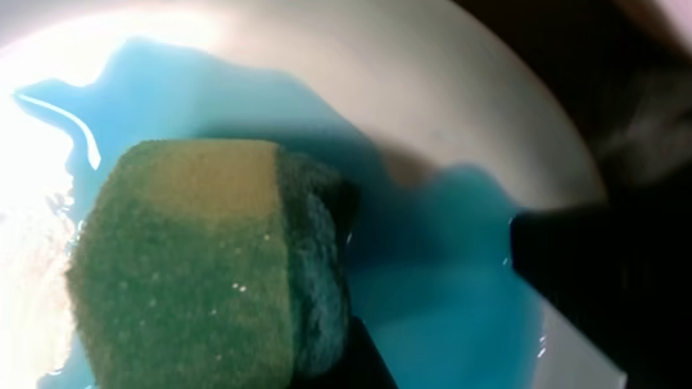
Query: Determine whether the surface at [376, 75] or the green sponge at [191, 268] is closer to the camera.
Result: The green sponge at [191, 268].
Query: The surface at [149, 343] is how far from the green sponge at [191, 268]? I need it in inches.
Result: 0.5 in.
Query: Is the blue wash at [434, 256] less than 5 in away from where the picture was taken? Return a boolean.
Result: True
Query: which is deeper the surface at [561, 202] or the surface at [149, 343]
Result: The surface at [561, 202].
